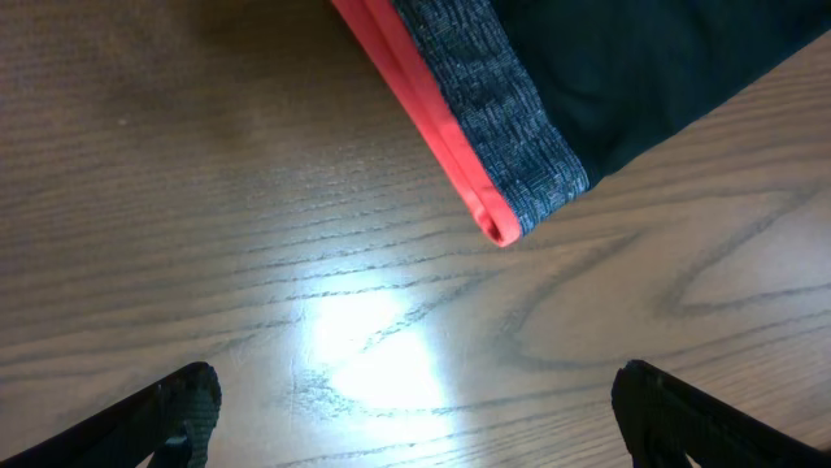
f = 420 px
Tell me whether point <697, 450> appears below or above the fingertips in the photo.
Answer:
below
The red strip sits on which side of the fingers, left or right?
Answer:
left
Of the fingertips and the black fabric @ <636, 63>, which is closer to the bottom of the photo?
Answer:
the fingertips
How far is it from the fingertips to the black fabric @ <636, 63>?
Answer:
roughly 6.9 inches
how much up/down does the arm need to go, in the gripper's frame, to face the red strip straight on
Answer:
2.9 inches up
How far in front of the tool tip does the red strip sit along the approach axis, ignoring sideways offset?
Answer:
roughly 4.1 inches
